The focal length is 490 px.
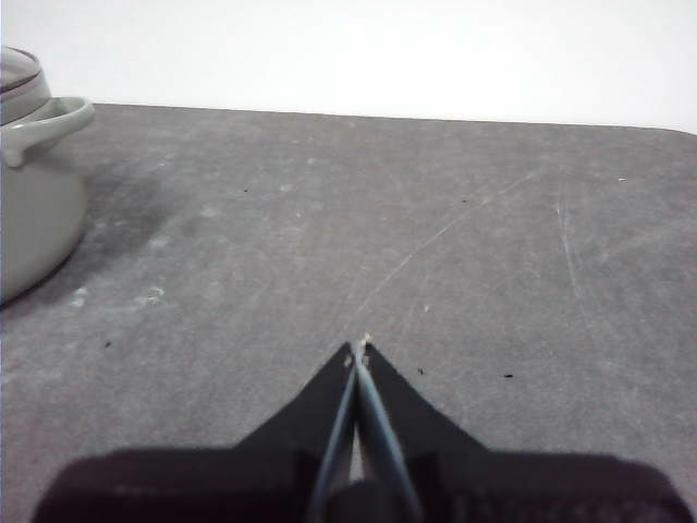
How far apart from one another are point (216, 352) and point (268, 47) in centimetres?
54.0

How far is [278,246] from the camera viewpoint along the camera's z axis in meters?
0.415

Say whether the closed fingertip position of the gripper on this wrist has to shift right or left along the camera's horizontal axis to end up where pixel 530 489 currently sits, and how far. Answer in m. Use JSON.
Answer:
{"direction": "right", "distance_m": 0.019}

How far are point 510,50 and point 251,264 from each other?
51.1 cm

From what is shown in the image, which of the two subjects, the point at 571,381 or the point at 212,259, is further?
the point at 212,259

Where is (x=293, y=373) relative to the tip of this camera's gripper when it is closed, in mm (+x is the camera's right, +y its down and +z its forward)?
(-38, 42, 159)

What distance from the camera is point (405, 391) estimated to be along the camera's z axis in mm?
100

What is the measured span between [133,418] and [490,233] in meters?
0.320

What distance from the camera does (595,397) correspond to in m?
0.285

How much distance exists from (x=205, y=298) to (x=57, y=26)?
1.970ft

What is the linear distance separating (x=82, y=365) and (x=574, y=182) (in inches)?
19.70

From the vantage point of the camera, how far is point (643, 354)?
0.315m

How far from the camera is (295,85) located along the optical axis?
0.733 meters

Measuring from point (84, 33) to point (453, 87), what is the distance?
53.8 centimetres

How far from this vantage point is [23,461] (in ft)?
0.778

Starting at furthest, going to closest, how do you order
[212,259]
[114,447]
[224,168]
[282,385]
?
[224,168], [212,259], [282,385], [114,447]

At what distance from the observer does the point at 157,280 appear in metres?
0.368

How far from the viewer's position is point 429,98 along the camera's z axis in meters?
0.730

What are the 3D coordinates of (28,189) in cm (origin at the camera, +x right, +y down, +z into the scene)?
(-20.7, -4.5, 31.1)

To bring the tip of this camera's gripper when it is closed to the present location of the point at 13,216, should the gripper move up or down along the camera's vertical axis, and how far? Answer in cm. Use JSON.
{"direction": "up", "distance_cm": 5.3}

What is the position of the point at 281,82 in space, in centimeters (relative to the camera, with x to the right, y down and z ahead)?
(-11.2, -26.4, 73.1)

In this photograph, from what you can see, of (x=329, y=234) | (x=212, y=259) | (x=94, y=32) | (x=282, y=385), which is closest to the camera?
(x=282, y=385)

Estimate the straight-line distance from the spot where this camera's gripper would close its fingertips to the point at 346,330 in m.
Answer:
0.195

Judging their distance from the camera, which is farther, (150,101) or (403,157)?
(150,101)

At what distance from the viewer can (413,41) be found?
68.8 cm

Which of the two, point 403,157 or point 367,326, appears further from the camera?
point 403,157

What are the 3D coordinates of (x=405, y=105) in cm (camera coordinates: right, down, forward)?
(7.3, -23.2, 73.8)
